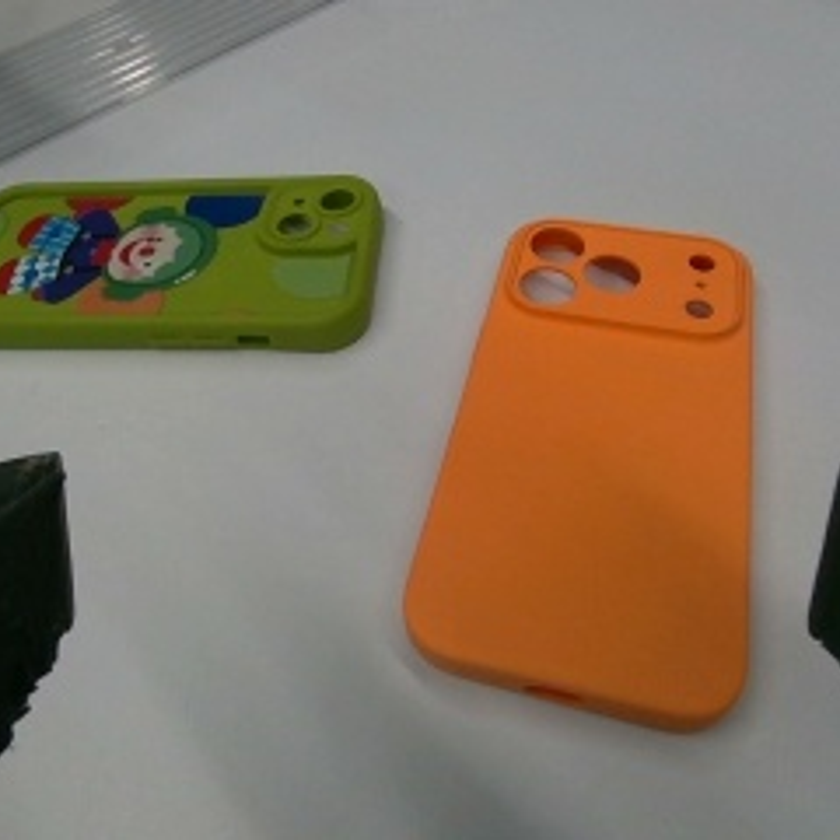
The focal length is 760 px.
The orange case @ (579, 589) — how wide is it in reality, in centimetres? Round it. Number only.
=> 7
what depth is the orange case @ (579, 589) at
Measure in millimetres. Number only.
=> 174
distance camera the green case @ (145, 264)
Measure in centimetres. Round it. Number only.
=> 26
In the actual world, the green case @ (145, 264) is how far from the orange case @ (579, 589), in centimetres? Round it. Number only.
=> 18
